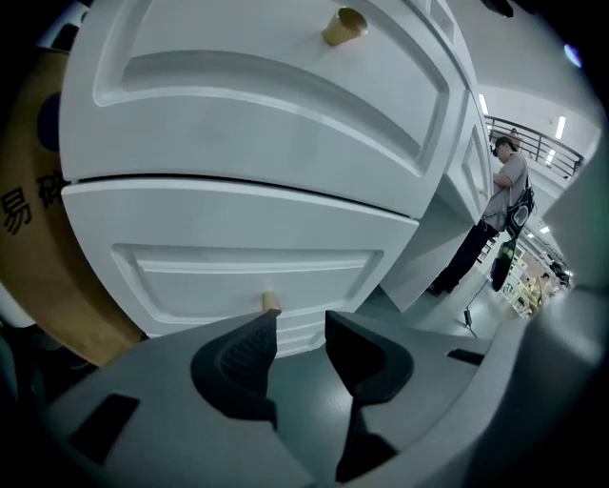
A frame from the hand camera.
closer to camera: the white cabinet @ x=258, y=163 or the small brass knob @ x=270, y=304? Answer in a sentence. Answer: That's the white cabinet.
Could you estimate how far the spot at pixel x=391, y=301 is from the camera? Tell me briefly. Answer: Close to 30.0 in.
For this image, determine the depth of the spot at pixel x=291, y=325. Answer in a sentence. Answer: The camera is 8.2 in from the spot at pixel x=291, y=325.
So is the spot at pixel x=200, y=196 further from the camera than 7.2 in, would you say? Answer: no
I want the one farther from the camera, the spot at pixel x=211, y=195 or the spot at pixel x=378, y=215. Tell me briefly. Answer: Farther: the spot at pixel x=378, y=215
What distance is the spot at pixel x=326, y=146 from the camera at? Answer in a sentence. Answer: The spot at pixel x=326, y=146 sits about 3.4 in away.
Camera distance of the spot at pixel x=227, y=168? Answer in a sentence. Answer: Its depth is about 3.0 in.
